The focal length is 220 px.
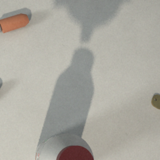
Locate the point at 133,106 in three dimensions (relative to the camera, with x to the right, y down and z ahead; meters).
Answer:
(0.079, 0.040, 0.335)

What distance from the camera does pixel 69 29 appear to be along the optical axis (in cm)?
34.5

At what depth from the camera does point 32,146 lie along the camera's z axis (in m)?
0.282

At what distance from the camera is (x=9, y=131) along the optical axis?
27.9 centimetres

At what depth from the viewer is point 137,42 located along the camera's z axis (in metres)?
0.370

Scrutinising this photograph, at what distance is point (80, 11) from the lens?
360 mm

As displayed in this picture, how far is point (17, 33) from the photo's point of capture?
0.321 m

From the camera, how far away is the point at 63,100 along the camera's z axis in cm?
31.0

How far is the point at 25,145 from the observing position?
280 millimetres

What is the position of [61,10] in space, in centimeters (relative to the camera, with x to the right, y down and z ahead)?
(-3.0, -11.3, 35.2)

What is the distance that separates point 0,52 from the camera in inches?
12.06

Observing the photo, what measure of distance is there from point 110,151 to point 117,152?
0.011 m

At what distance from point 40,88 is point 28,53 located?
0.054 meters

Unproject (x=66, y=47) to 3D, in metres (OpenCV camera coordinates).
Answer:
(-0.022, -0.050, 0.335)
